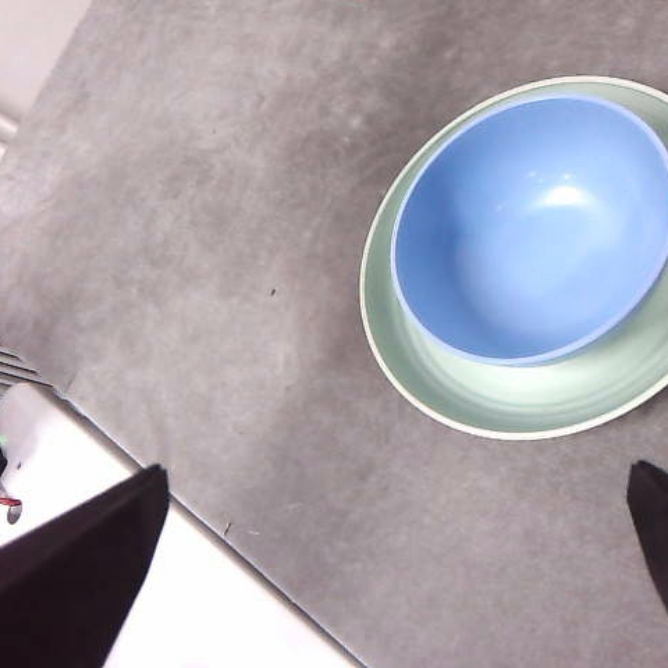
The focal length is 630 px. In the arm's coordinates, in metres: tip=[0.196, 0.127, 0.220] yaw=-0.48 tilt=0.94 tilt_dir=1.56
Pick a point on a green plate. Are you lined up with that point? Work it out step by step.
Green plate: pixel (571, 395)
Where the gripper would land, going straight down: (632, 564)
Offset right in the image ≈ -0.016 m
Offset up in the image ≈ 0.077 m
Image right, in the arm's axes = (cos(yaw), sin(yaw)) = (cos(-0.48), sin(-0.48)) = (0.887, -0.462)
Image up, in the arm's axes = (-sin(yaw), cos(yaw)) = (0.462, 0.887)
Move = offset right · image right + offset up · image up = -0.016 · (0.887, -0.462) + 0.077 · (0.462, 0.887) = (0.021, 0.076) m
New position = tip + move = (0.196, 0.127) + (0.021, 0.076) = (0.217, 0.203) m
Length of the move = √(0.021² + 0.076²) = 0.079 m
Lined up (within 0.02 m)? 0.079 ≥ 0.02, so no
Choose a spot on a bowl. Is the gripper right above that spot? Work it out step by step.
Bowl: pixel (533, 233)
Where the gripper would land, going straight down: (632, 564)
Offset right in the image ≈ -0.025 m
Offset up in the image ≈ 0.172 m
Image right, in the arm's axes = (cos(yaw), sin(yaw)) = (cos(-0.48), sin(-0.48)) = (0.887, -0.462)
Image up, in the arm's axes = (-sin(yaw), cos(yaw)) = (0.462, 0.887)
Move = offset right · image right + offset up · image up = -0.025 · (0.887, -0.462) + 0.172 · (0.462, 0.887) = (0.057, 0.164) m
New position = tip + move = (0.196, 0.127) + (0.057, 0.164) = (0.253, 0.291) m
Length of the move = √(0.057² + 0.164²) = 0.174 m
Lined up (within 0.02 m)? 0.174 ≥ 0.02, so no
